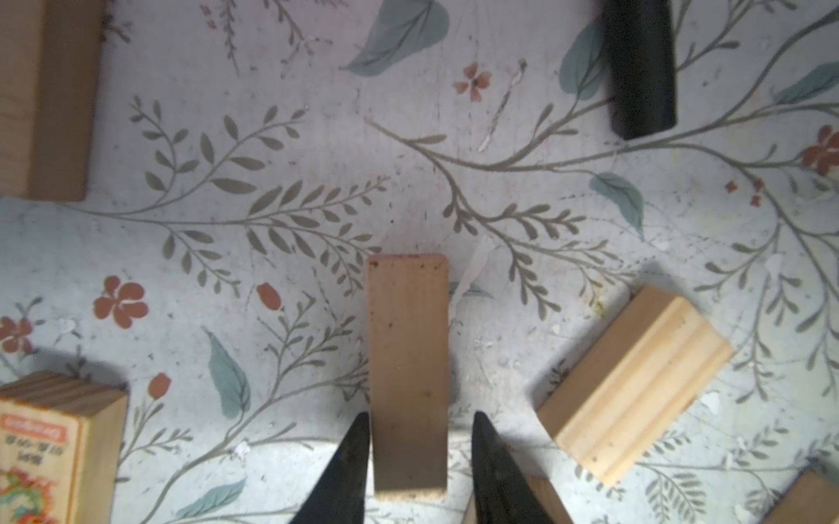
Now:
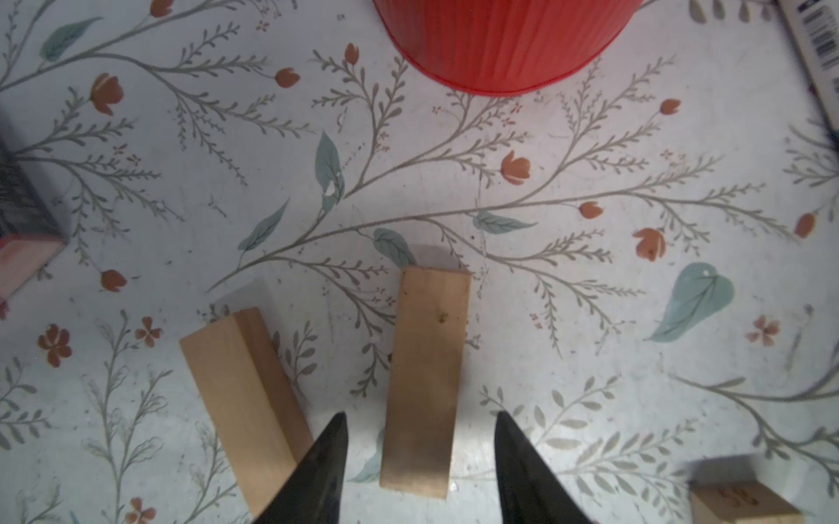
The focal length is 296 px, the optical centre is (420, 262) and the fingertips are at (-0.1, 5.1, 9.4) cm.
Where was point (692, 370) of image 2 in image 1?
[392, 116]
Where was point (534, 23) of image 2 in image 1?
out of view
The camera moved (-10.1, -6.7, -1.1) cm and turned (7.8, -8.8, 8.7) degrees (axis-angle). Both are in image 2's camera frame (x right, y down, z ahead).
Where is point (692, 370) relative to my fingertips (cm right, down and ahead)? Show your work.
Match in image 1: (392, 116)
Lens distortion: small
Corrected for the turn = (392, 116) rotated by (-7.8, 8.8, -8.7) degrees = (420, 166)
Parallax in x = 420 - 692 = -272 px
Pixels from centre = 420 - 420 = 0 px
Depth = (focal length × move right - pixels from centre × move ahead) / parallax = (296 × (-10.1) - 0 × (-1.1)) / (-272) = (-2989.6 - 0) / (-272) = -2989.6 / (-272) = 11.0 cm
Right of the camera ≈ 10.2 cm
Down from the camera ≈ 3.8 cm
Offset = (right, down, depth) - fingertips = (10.2, 3.8, 11.0) - (-0.1, 5.1, 9.4) = (10.3, -1.3, 1.6) cm
Would closing now pinch that exact spot? no
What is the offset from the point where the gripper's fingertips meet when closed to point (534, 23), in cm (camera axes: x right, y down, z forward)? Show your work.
Match in image 1: out of view, so can't triangulate
Estimated depth ≈ 7.9 cm
Right of the camera ≈ 3.0 cm
Down from the camera ≈ -6.0 cm
Offset = (right, down, depth) - fingertips = (3.0, -6.0, 7.9) - (-0.1, 5.1, 9.4) = (3.1, -11.1, -1.5) cm
Would closing now pinch that exact spot? no
